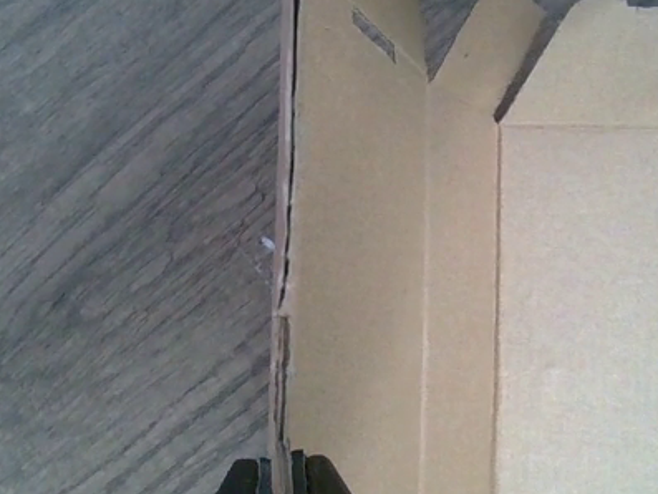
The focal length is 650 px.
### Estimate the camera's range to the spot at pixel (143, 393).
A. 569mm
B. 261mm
B

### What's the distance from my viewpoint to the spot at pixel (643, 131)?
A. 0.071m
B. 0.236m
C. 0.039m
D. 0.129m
B

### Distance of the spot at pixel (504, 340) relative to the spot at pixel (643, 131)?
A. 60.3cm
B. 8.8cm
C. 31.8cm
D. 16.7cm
B

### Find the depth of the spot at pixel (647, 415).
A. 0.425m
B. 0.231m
B

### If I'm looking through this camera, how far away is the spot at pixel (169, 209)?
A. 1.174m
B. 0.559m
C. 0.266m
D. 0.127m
C

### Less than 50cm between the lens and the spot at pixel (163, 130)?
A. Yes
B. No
A

